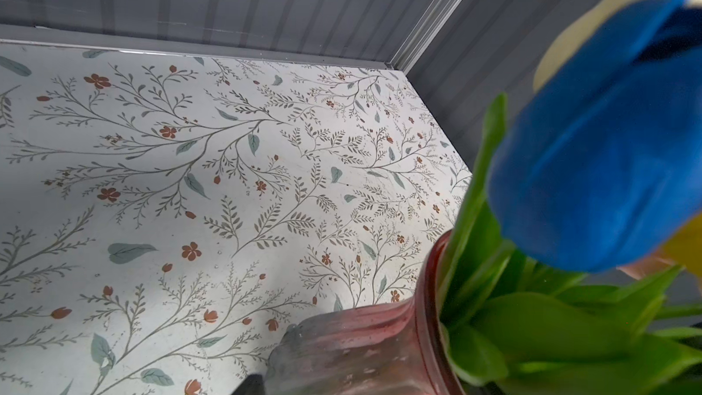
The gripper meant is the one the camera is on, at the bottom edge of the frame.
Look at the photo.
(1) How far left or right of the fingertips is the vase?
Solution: 0.002 m left.
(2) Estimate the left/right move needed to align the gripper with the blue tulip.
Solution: Estimate: 0.039 m right.
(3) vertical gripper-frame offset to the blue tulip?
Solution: Estimate: 0.079 m up.
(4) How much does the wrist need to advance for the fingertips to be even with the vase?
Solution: Approximately 0.052 m.
